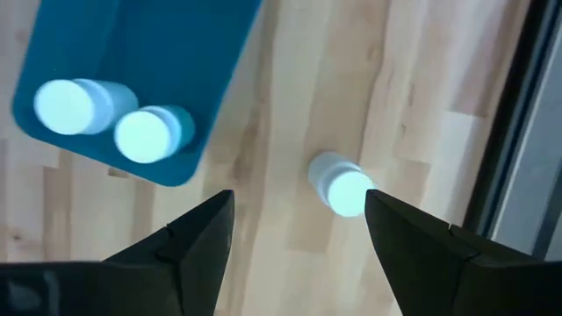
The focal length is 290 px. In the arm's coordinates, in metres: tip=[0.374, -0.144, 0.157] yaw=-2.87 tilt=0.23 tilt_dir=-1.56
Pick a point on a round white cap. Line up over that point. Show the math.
Round white cap: pixel (65, 106)
Where the gripper would land: (279, 151)
Gap right in the image ≈ -0.143 m
Gap up in the image ≈ 0.039 m
Image right, in the arm's axes = (cos(yaw), sin(yaw)) = (cos(-2.87), sin(-2.87)) = (-0.963, -0.268)
Image up, in the arm's axes = (-sin(yaw), cos(yaw)) = (0.268, -0.963)
Move = gap right * image right + gap up * image up = -0.143 * (-0.963, -0.268) + 0.039 * (0.268, -0.963) = (0.148, 0.001) m
Target = tip + move = (0.374, -0.144) + (0.148, 0.001) = (0.522, -0.143) m
Distance to move = sqrt(0.148^2 + 0.001^2) = 0.148 m
Lined up before moving (within 0.02 m)? 0.148 >= 0.02, so no
